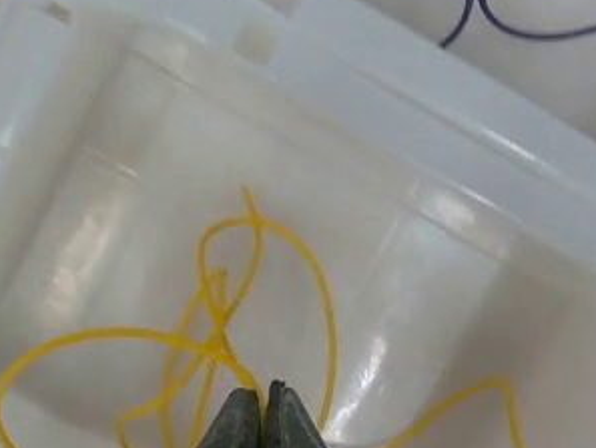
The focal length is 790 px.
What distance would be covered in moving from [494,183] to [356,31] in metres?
0.039

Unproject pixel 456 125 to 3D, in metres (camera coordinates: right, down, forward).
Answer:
(0.031, -0.019, 0.155)

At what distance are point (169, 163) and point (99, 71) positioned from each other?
1.22 inches

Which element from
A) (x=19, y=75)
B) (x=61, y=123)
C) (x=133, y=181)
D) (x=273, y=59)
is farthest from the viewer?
(x=133, y=181)

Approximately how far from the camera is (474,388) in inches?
9.13

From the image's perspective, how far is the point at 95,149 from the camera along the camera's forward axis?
0.709 ft

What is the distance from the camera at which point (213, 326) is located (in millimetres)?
222

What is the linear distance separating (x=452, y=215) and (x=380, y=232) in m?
0.022

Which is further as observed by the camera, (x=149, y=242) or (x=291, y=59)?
(x=149, y=242)

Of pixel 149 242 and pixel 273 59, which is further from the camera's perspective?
pixel 149 242

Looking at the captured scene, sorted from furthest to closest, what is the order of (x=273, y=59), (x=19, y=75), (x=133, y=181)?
(x=133, y=181), (x=19, y=75), (x=273, y=59)

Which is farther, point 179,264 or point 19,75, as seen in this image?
point 179,264

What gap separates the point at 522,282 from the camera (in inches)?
9.03

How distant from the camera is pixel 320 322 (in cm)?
22.6

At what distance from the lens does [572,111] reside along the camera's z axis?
0.765 ft

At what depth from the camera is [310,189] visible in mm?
223

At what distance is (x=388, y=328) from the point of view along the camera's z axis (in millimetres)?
228

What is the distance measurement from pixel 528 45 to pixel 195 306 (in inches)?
4.75

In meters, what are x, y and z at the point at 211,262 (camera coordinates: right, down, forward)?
(-0.024, 0.011, 0.221)

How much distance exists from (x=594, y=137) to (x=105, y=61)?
0.462 ft

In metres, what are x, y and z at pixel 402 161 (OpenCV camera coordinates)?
(0.020, -0.012, 0.153)

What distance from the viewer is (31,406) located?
0.719ft
